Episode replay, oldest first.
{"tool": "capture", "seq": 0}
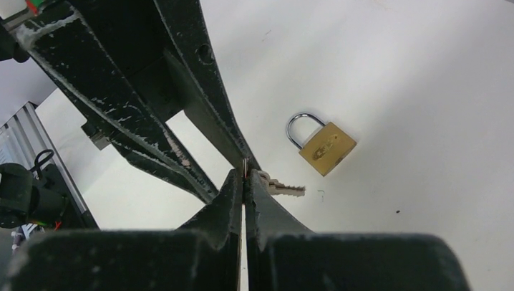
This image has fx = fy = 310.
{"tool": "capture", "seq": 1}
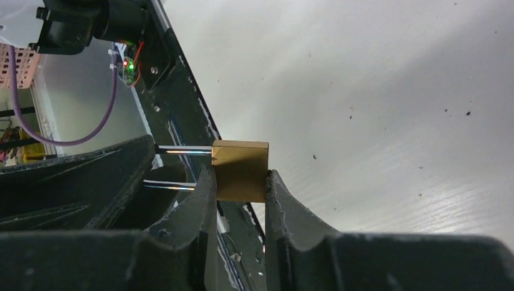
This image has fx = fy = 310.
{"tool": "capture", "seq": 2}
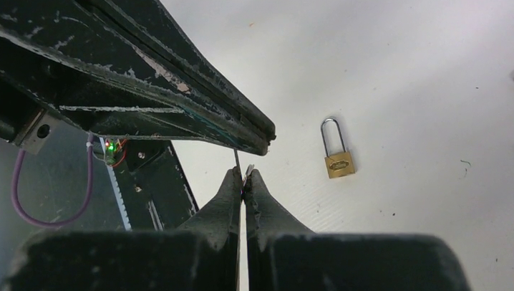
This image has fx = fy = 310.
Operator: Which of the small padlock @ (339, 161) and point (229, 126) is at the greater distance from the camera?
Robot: The small padlock @ (339, 161) is further.
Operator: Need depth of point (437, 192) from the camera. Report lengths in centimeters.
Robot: About 33.0 cm from the camera.
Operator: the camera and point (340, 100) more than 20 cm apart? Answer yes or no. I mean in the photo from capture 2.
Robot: Yes.
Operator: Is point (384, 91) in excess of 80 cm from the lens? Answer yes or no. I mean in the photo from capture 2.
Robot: No.
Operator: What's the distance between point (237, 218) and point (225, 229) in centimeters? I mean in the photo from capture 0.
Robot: The distance is about 1.0 cm.
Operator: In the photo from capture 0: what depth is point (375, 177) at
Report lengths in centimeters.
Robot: 42.6 cm or so.
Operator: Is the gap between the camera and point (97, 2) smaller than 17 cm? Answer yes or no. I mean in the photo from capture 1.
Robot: No.
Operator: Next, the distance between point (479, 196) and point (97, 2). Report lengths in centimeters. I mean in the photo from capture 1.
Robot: Roughly 42.9 cm in a straight line.
